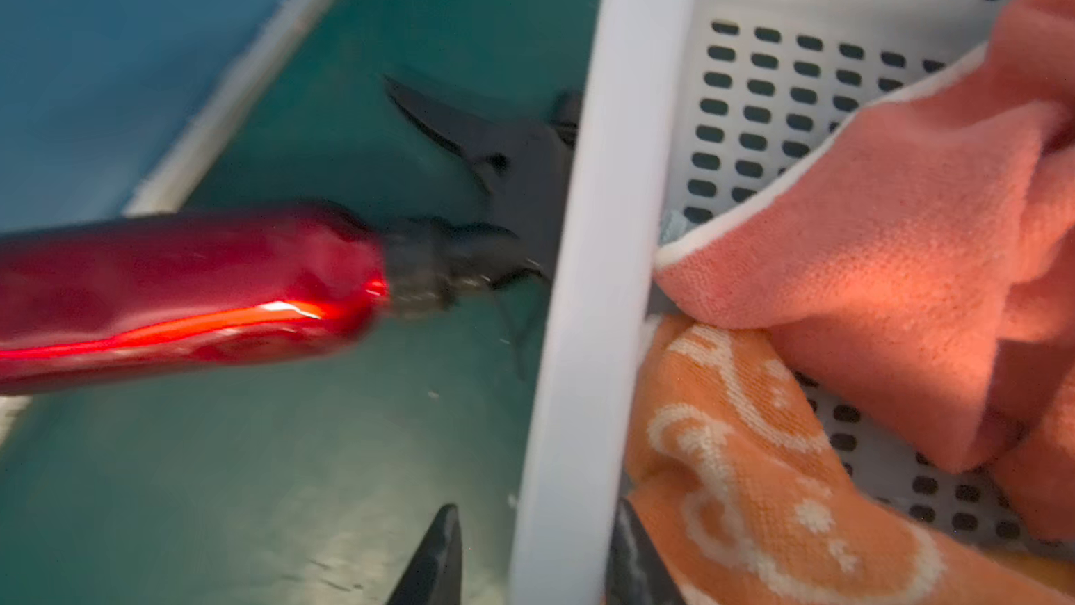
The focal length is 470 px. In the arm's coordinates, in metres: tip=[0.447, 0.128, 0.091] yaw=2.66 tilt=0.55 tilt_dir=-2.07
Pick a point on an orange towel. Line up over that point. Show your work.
Orange towel: pixel (967, 262)
Where the gripper would land: (527, 507)
Offset right in the image: about 0.100 m
Offset up in the image: about 0.047 m
Image right, in the arm's axes = (cos(yaw), sin(yaw)) = (cos(2.66), sin(2.66)) = (-0.886, 0.463)
Image up, in the arm's axes = (-sin(yaw), cos(yaw)) = (-0.463, -0.886)
Move = offset right * image right + offset up * image up = 0.100 * (-0.886, 0.463) + 0.047 * (-0.463, -0.886) = (-0.110, 0.005) m
New position = tip + move = (0.447, 0.128) + (-0.110, 0.005) = (0.337, 0.133) m
Distance to move = sqrt((-0.110)^2 + 0.005^2) = 0.110 m
Lined up before the move (within 0.02 m)? 0.110 >= 0.02, so no
